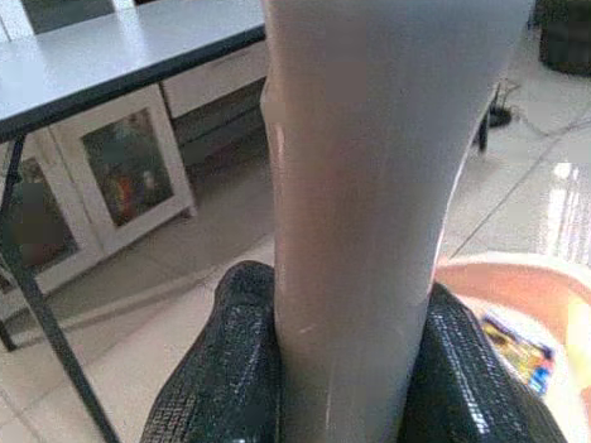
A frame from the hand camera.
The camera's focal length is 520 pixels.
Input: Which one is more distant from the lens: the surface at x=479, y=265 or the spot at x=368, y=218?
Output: The surface at x=479, y=265
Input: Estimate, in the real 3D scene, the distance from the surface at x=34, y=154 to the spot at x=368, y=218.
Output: 131.1 cm
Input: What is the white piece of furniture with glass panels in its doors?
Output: A cabinet
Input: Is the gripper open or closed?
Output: Closed around something, it appears
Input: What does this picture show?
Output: A pale, smooth, column-like object fills the middle of the view between two dark textured gripper fingers, with a tiled floor, a table, a glass-fronted cabinet and a peach-coloured container behind.
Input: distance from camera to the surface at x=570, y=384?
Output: 46.5 cm
